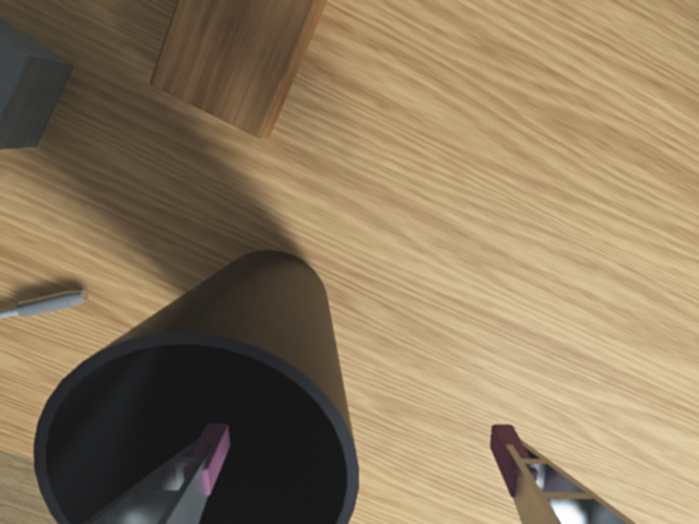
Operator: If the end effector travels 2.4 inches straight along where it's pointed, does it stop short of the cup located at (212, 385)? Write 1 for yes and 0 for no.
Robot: 0
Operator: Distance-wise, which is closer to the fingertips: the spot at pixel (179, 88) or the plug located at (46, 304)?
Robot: Looks like the spot at pixel (179, 88).
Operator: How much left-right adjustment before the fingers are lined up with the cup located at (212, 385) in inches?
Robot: Something like 2.4 inches to the left.
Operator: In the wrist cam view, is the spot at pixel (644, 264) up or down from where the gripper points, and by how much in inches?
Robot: Shift 1.2 inches up to line up.
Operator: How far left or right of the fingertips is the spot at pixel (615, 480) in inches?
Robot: About 5.7 inches to the right, I think.
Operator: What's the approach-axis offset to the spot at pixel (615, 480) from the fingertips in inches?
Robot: 3.6 inches forward.
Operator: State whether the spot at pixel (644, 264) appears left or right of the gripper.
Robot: That's right.
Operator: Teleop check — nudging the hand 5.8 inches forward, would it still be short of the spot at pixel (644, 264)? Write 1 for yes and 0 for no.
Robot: 0
